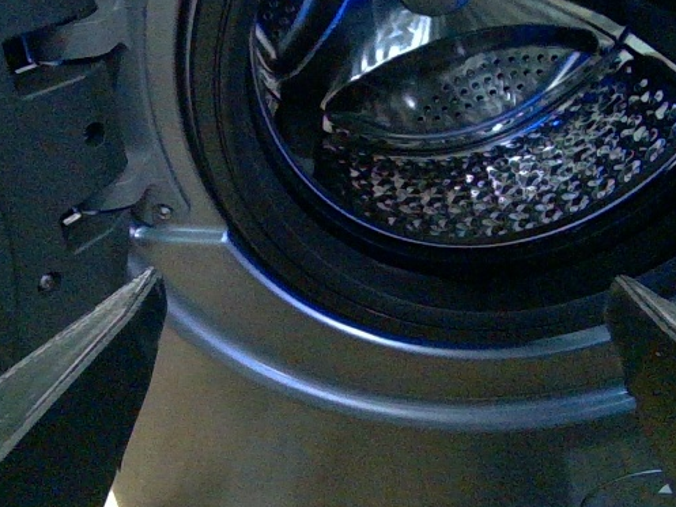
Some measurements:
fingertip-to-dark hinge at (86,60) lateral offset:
Left 124 mm
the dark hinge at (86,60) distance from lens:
252 mm
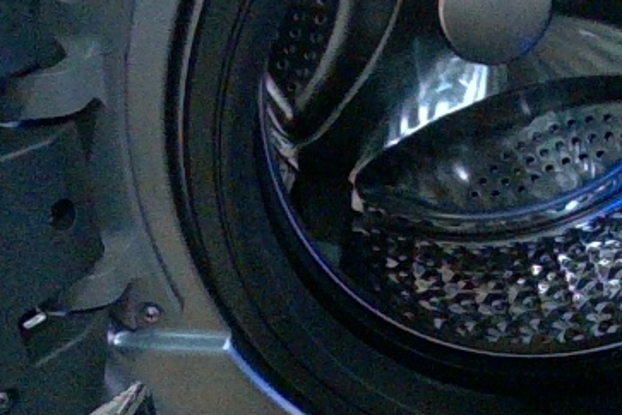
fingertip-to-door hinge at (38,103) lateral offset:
Left 125 mm
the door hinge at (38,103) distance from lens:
241 mm
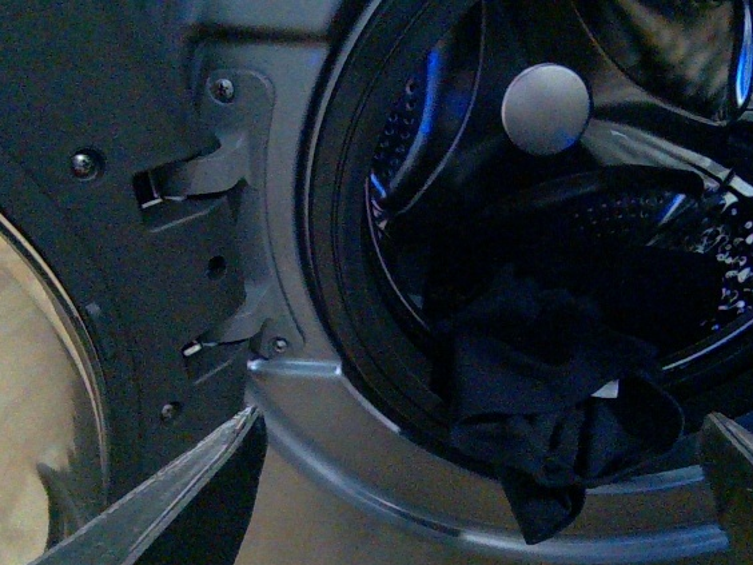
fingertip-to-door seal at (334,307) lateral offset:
Left 66 mm
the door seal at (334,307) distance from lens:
322 mm
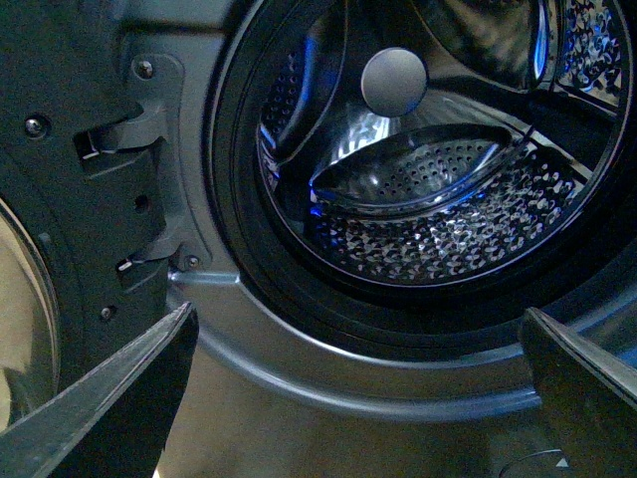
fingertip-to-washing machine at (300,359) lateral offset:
Left 28 mm
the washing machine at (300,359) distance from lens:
402 mm
